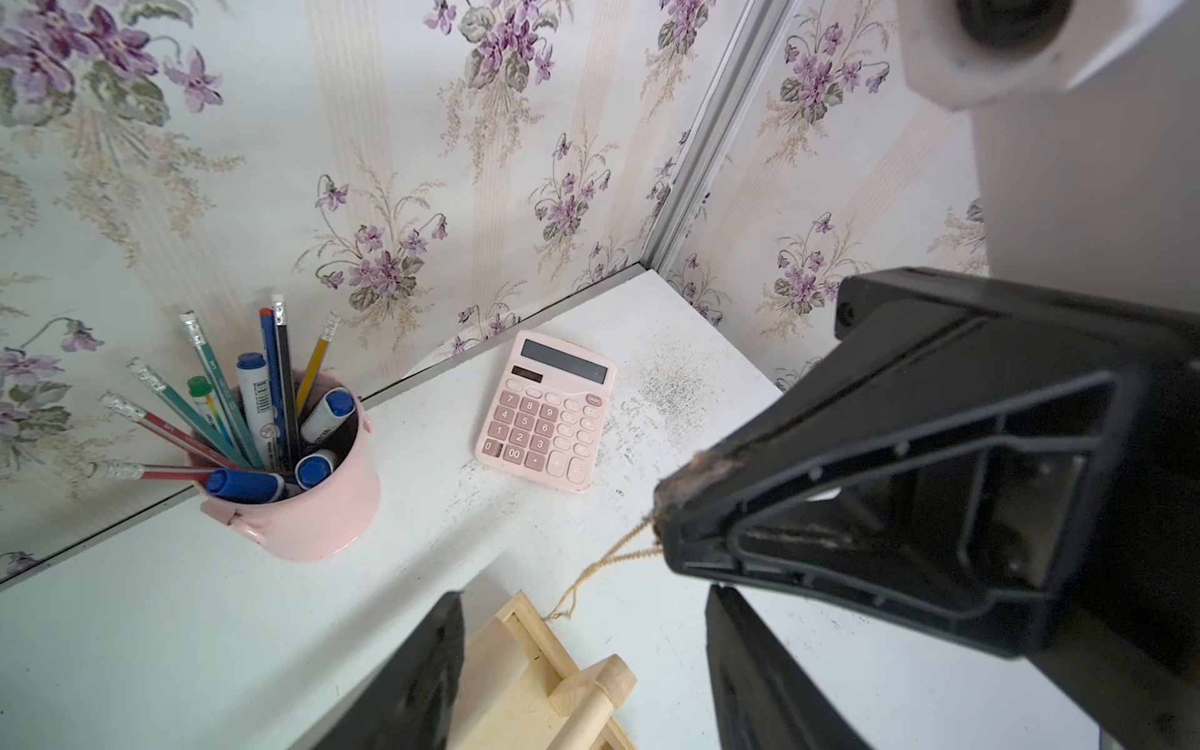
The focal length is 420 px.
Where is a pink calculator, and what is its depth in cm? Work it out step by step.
Pixel: (547, 407)
Opposite edges: (528, 478), (572, 344)
Size in pixels = √((572 − 528)² + (478 − 344)²) = 141 px
Physical size ≈ 14.6 cm
Depth = focal length × physical size ÷ size in pixels = 420 × 14.6 ÷ 141 = 43.5 cm
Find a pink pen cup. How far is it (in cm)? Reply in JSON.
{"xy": [305, 527], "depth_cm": 28.1}
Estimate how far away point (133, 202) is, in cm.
22.3
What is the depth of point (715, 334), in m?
0.621
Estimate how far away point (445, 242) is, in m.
0.393
